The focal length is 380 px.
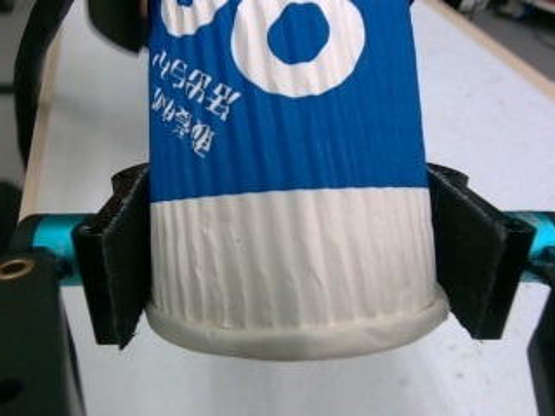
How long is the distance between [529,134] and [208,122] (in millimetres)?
397

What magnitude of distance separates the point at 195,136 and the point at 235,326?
39 mm

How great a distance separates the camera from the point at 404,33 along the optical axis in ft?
0.276

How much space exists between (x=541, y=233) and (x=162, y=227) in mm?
82

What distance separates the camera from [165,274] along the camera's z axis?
79 mm

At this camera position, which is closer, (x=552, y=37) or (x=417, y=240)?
(x=417, y=240)

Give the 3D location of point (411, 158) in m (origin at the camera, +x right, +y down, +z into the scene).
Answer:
(0.029, -0.011, 0.083)

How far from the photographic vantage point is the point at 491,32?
2395 millimetres

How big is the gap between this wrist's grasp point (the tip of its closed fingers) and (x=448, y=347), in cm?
15.9

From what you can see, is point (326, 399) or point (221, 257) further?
point (326, 399)

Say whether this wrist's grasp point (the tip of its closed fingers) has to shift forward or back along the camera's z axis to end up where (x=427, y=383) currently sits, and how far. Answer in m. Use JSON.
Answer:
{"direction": "forward", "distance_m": 0.090}

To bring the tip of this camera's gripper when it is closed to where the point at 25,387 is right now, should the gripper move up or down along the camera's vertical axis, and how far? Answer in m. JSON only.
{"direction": "down", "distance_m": 0.017}

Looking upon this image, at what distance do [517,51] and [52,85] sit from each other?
260.8 cm

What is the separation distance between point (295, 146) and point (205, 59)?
26 millimetres

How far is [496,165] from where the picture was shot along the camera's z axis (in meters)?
0.336

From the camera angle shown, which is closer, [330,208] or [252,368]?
[330,208]

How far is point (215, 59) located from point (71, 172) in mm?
235

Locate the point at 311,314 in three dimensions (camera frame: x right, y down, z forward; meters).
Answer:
(0.006, 0.020, 0.070)

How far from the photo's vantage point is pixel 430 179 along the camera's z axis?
100mm

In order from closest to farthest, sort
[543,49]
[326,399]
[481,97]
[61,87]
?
[326,399] → [61,87] → [481,97] → [543,49]

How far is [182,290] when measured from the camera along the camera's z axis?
0.076m

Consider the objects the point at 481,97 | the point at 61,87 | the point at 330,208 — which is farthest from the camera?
the point at 481,97

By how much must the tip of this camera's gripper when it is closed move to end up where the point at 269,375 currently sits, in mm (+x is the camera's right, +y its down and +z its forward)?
(-6, 80, 81)

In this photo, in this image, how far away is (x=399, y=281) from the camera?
0.077m

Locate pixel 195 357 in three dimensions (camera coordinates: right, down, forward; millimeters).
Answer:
(-43, 78, 194)

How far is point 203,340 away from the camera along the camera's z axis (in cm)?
7.2

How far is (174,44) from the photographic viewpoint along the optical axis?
0.079 m
